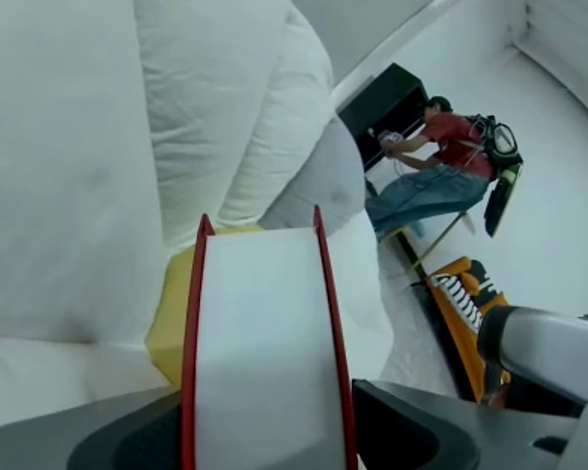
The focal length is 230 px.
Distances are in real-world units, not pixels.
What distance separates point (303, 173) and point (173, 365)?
1.329 feet

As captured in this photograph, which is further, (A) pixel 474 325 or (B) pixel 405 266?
(B) pixel 405 266

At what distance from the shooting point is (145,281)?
19.0 centimetres

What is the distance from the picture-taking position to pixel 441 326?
5.836 ft

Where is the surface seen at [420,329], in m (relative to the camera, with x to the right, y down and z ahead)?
(0.951, 0.678, 1.490)

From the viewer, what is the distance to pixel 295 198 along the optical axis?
477 millimetres

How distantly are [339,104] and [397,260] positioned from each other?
161.0cm

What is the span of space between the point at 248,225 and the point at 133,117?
1.002 ft

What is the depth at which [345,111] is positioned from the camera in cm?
194.3

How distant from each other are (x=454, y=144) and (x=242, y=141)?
144.9 centimetres

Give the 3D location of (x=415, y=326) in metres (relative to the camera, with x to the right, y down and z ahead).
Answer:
(0.892, 0.639, 1.462)

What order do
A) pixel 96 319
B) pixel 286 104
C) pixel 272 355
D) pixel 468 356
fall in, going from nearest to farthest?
pixel 272 355
pixel 96 319
pixel 286 104
pixel 468 356

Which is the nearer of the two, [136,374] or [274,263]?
[274,263]

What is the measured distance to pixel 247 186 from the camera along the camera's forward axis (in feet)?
1.227

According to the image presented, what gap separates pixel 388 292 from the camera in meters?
1.470

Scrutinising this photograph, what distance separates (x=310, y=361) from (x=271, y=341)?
0.016 meters

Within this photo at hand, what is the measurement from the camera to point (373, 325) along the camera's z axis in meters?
0.528

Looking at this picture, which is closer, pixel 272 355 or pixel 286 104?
pixel 272 355

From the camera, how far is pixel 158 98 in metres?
0.161

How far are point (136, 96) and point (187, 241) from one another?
200 millimetres

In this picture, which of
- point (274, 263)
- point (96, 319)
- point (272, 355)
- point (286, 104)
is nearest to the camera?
point (272, 355)

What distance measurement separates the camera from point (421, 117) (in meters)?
1.787

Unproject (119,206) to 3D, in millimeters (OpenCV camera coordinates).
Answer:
(-124, -24, 138)
